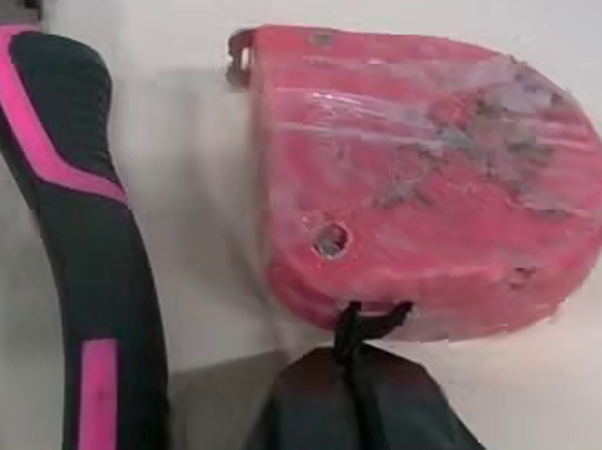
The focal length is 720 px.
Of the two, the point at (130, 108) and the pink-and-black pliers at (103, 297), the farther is the point at (130, 108).
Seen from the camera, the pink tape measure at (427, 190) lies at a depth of ten centimetres.
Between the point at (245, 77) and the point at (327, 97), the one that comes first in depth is the point at (327, 97).
